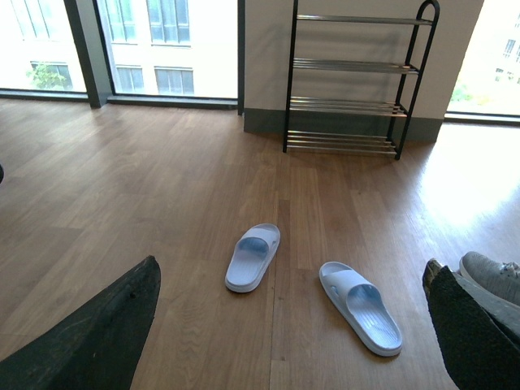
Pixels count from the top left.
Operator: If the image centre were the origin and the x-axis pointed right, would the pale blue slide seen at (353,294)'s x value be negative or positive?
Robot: positive
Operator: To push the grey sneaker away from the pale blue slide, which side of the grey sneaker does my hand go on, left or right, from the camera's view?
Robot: left
